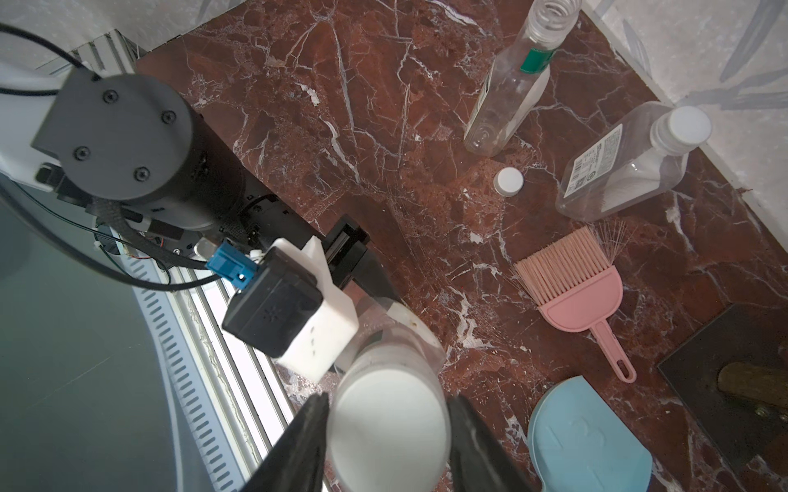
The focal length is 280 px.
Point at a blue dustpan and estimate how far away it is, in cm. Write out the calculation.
Pixel: (589, 455)
Edge pixels: (528, 433), (631, 433)
Size in the image = 631 - 528 = 103 px
Physical size ≈ 13.8 cm
Distance from the camera = focal length × physical size / size in the image = 280 × 13.8 / 103 = 37.5 cm
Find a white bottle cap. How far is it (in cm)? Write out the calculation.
Pixel: (507, 181)
Edge pixels: (498, 192), (519, 171)
Size in the image = √((519 - 498)² + (192 - 171)²) = 30 px
Physical size ≈ 4.5 cm
Distance from the camera = focal length × physical size / size in the image = 280 × 4.5 / 30 = 42.0 cm
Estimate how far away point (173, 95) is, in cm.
14.7
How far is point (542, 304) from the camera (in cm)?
38.8
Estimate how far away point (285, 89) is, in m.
0.46
